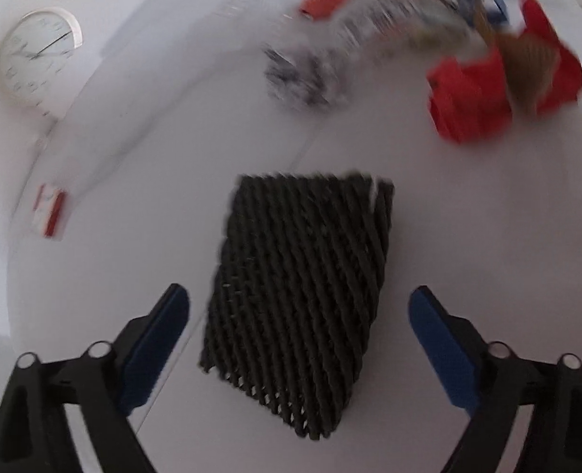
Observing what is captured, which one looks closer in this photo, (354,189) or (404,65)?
(354,189)

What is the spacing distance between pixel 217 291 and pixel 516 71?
0.755 feet

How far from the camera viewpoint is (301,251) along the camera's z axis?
143mm

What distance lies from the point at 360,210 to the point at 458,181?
0.068 metres

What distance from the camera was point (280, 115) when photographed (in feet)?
0.692

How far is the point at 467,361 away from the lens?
0.208ft

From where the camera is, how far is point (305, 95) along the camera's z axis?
0.185 metres

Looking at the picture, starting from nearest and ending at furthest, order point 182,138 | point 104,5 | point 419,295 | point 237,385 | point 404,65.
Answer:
point 419,295
point 237,385
point 404,65
point 182,138
point 104,5

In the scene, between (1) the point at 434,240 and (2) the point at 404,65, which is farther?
(2) the point at 404,65

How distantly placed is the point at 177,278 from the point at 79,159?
1.092 feet

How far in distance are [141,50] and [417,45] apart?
0.473 m

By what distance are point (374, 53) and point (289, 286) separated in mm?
183

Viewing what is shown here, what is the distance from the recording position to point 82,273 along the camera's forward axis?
0.276 metres

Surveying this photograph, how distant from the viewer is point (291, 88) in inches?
7.22

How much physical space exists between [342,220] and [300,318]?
51 millimetres

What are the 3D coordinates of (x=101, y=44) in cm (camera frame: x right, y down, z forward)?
(-52.2, -50.5, 53.9)

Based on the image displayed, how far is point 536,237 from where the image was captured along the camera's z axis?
0.391ft

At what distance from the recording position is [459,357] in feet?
0.223

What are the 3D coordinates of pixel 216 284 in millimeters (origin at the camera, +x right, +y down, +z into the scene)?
(-44, 29, 171)

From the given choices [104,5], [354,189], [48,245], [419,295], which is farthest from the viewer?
[104,5]

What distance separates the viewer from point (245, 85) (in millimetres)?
240

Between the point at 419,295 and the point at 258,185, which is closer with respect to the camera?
the point at 419,295

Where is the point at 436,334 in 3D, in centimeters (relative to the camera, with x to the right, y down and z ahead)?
(4.7, 3.3, 8.4)
